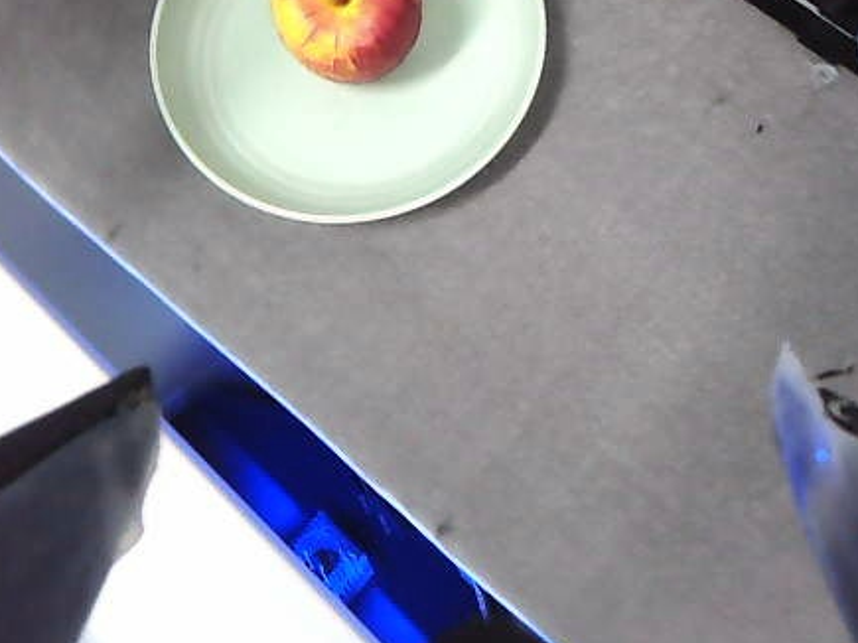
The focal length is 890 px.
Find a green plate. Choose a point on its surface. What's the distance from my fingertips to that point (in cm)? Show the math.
Where the fingertips would meet: at (474, 393), depth: about 13.4 cm
Green plate: at (308, 146), depth: about 45.5 cm
Forward = object depth - fingertip depth = 45.5 - 13.4 = 32.1 cm
Right of the fingertips: about -8.5 cm
Down from the fingertips: about -6.4 cm
Straight-line distance = sqrt(forward^2 + right^2 + down^2) = sqrt(32.1^2 + (-8.5)^2 + (-6.4)^2) = 33.8 cm
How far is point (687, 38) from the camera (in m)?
0.47
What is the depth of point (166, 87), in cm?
44.6
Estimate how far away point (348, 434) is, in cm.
42.0
